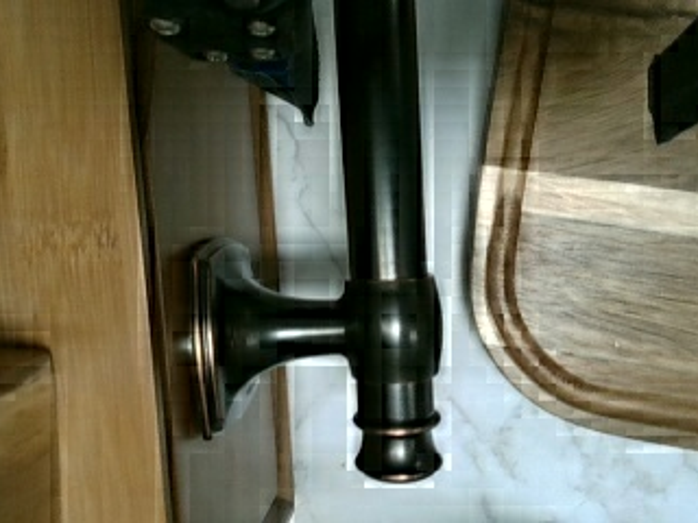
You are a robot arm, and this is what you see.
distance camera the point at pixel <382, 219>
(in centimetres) Around 17.6 centimetres.
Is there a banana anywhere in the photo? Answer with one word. No
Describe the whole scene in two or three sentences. A dark metal bar with a flared mount and thin copper-coloured rings runs down the middle of the view, above a white marble-patterned surface. To the right is a wooden board with a rounded corner and a groove along its edge, and to the left is a lighter wooden surface. Dark parts, one with small metal screws, poke in near the top left and at the right edge.
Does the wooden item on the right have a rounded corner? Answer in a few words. Yes, it's rounded.
